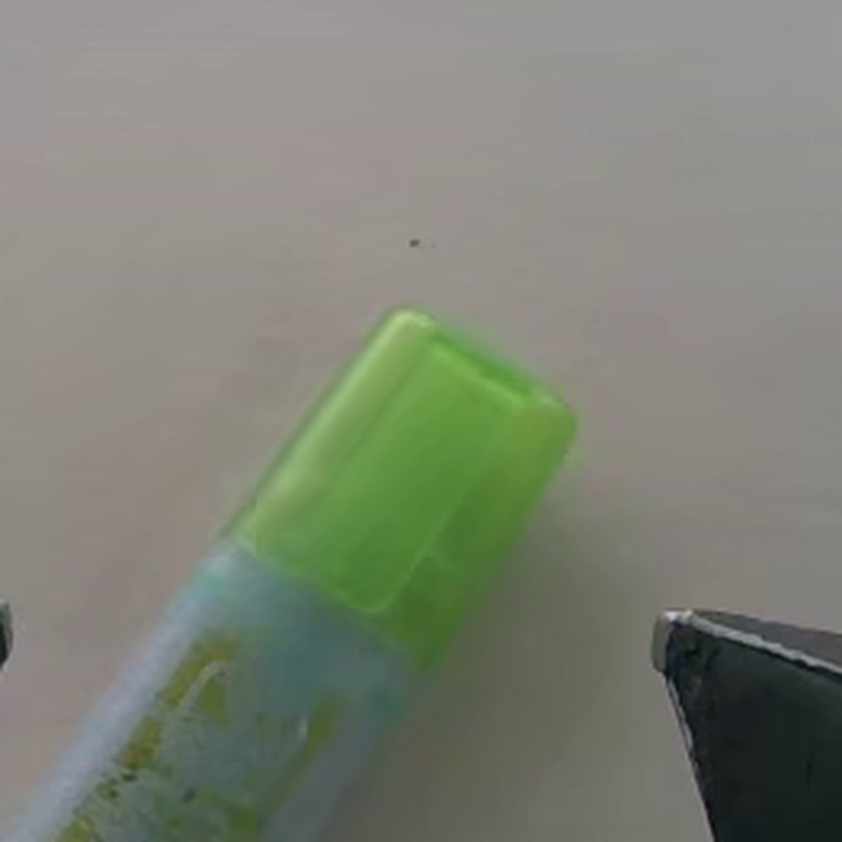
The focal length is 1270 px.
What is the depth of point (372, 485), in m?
0.123
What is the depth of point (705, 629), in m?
0.096
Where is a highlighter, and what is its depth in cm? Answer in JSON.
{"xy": [276, 718], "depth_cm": 11.9}
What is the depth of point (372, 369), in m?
0.128
